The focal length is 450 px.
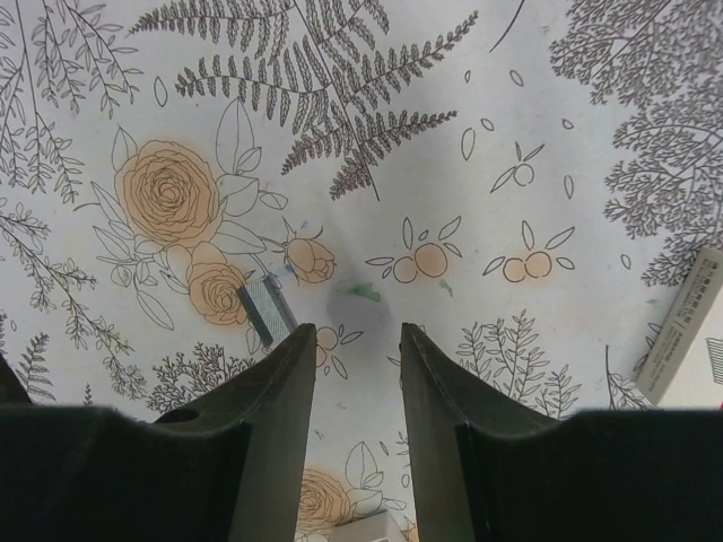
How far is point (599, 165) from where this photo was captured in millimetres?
140

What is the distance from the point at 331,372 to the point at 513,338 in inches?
2.81

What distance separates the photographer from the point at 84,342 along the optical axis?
19.0cm

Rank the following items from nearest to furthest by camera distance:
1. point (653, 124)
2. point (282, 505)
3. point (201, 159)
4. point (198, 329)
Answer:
point (282, 505), point (653, 124), point (201, 159), point (198, 329)

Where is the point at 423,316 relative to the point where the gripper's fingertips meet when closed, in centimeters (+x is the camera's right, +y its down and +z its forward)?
(2.4, -0.4, 1.6)

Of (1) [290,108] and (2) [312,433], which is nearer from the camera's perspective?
(1) [290,108]

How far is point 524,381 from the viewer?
6.60 inches

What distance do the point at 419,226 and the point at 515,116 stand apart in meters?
0.05

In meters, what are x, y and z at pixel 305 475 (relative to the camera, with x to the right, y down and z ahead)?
(-0.025, 0.090, 0.198)

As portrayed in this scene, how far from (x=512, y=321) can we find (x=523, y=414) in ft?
0.30

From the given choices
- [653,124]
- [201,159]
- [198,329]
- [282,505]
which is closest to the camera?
[282,505]

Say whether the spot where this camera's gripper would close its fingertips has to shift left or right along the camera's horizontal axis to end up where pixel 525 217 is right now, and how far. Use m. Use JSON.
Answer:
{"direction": "right", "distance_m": 0.056}

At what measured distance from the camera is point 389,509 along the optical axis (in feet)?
0.65

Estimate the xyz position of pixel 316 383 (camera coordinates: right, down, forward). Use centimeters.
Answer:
(-1.8, 4.4, 18.1)

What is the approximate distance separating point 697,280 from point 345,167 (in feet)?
0.40

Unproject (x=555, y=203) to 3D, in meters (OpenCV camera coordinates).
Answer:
(0.064, -0.024, 0.145)

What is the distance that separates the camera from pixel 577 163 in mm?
140

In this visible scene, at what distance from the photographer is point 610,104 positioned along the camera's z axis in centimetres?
13.4

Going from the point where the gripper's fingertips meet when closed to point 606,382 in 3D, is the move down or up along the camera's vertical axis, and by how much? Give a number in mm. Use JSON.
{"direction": "down", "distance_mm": 20}

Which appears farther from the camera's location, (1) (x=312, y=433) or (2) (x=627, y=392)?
(1) (x=312, y=433)

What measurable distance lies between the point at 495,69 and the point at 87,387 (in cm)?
21.0

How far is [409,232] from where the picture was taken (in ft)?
0.51

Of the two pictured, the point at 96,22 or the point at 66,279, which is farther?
the point at 66,279

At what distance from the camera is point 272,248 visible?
0.16 m

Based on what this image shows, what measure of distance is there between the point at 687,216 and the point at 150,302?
196mm

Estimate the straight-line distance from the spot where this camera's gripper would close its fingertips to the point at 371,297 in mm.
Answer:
20

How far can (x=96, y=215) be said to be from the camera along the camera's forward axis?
0.556 feet
